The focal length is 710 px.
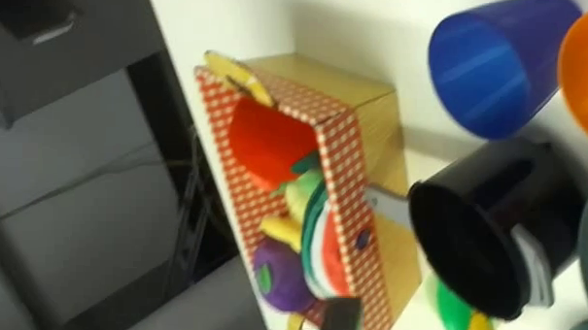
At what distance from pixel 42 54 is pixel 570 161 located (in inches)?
81.41

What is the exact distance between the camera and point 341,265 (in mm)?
634

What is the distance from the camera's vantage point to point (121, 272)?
3.395 meters

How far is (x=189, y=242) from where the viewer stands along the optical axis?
135.61 inches

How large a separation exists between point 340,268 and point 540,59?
307mm

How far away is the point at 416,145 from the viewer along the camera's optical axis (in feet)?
2.007

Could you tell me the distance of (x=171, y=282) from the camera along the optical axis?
347.3 cm

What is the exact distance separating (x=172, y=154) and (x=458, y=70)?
2.982 m

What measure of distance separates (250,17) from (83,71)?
1774mm

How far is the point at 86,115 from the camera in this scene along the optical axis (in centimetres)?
311.1

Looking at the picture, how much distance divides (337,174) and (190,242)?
2.902 metres

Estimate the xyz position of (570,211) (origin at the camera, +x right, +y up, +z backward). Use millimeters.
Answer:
(190, -31, -469)

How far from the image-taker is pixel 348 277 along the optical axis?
629 mm

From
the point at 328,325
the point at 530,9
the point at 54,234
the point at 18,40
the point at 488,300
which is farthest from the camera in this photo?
the point at 54,234

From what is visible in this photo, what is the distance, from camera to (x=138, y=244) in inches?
134.44

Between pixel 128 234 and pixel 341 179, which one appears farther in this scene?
pixel 128 234

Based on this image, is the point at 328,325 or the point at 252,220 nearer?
the point at 328,325

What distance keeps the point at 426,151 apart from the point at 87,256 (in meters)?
2.892

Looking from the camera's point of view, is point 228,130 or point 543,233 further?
point 228,130

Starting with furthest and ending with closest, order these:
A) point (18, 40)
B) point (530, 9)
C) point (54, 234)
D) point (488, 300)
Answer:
1. point (54, 234)
2. point (18, 40)
3. point (488, 300)
4. point (530, 9)

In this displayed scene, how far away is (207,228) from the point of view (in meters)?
3.399

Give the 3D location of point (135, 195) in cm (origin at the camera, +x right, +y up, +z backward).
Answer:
(-69.0, -14.4, -333.9)

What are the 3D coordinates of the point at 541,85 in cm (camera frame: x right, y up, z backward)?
(13.8, 4.5, -38.9)
